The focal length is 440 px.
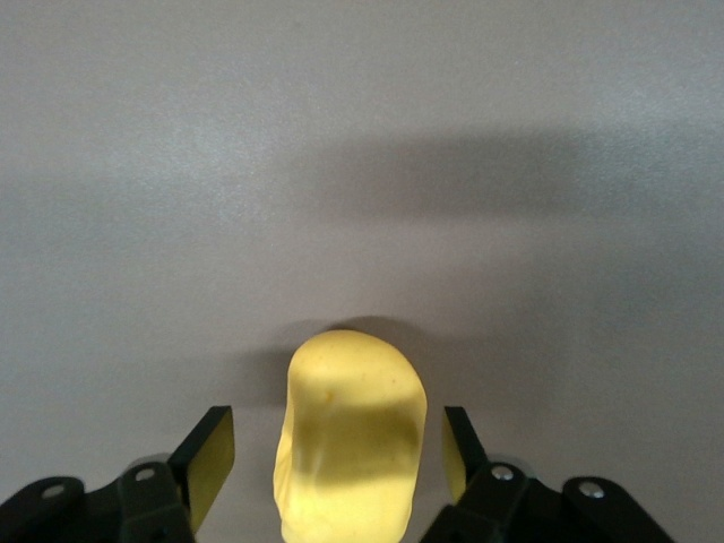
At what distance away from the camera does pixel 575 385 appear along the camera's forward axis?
19.0cm

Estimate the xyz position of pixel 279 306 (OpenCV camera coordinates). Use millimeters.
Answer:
(-37, 13, 190)

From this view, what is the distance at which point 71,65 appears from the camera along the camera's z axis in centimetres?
17.2

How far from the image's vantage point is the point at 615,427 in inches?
7.63

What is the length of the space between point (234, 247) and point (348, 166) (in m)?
0.059

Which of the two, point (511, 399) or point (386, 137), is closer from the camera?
point (386, 137)

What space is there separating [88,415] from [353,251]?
15.2 centimetres

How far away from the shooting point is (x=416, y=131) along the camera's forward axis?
17.0 cm

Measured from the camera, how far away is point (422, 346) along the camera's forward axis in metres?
0.189

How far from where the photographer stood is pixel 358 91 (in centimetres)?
16.8

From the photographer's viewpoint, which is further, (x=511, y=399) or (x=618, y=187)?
(x=511, y=399)

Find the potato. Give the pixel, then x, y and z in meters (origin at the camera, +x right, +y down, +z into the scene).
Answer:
[350,441], at (-0.005, 0.059, 0.155)

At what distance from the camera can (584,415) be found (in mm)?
193

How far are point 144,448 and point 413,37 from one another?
21.8 cm

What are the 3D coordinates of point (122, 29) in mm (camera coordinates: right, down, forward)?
(-94, -95, 168)

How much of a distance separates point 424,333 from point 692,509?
0.151 meters

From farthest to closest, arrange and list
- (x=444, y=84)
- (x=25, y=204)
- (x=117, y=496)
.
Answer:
(x=25, y=204) > (x=444, y=84) > (x=117, y=496)

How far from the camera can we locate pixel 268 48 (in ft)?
0.546
